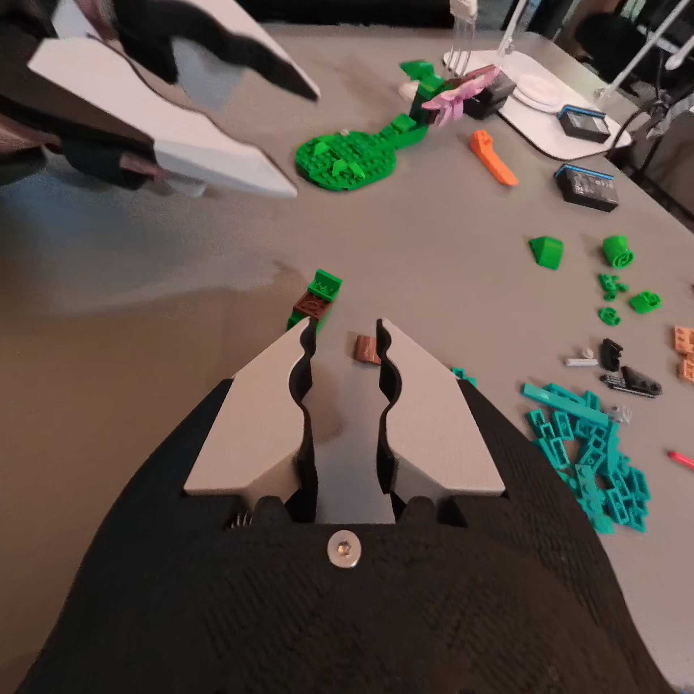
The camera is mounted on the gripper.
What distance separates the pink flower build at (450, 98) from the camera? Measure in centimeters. 24.0 cm
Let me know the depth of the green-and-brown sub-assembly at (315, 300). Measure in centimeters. 16.7 cm
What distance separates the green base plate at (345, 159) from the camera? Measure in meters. 0.238 m
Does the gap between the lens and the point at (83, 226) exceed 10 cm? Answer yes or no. yes
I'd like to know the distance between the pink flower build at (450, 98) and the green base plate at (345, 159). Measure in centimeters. 10.1 cm
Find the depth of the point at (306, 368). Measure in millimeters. 109 mm
